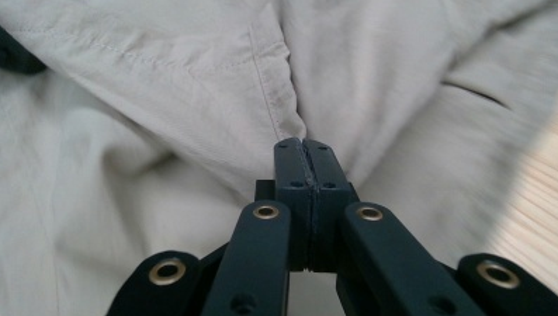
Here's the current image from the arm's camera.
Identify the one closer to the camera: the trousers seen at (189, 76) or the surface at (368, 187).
The surface at (368, 187).
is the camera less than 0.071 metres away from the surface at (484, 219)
No.
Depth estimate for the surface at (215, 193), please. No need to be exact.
Roughly 0.16 metres.
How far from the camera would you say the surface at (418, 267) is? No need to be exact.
Roughly 0.06 metres.
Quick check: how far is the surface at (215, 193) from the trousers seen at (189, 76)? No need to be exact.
Roughly 0.08 metres.
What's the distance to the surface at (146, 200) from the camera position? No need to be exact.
Roughly 0.16 metres.
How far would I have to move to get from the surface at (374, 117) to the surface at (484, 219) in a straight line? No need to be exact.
Roughly 0.07 metres.
